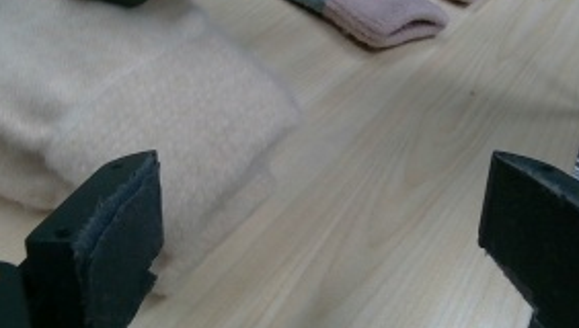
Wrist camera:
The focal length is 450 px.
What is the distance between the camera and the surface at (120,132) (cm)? 13.7cm
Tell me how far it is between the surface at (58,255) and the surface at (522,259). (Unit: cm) 8.3cm
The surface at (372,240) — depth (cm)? 19.3cm
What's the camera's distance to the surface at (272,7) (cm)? 30.4cm
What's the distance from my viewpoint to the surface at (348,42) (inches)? 11.6in
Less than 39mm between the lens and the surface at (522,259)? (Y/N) N
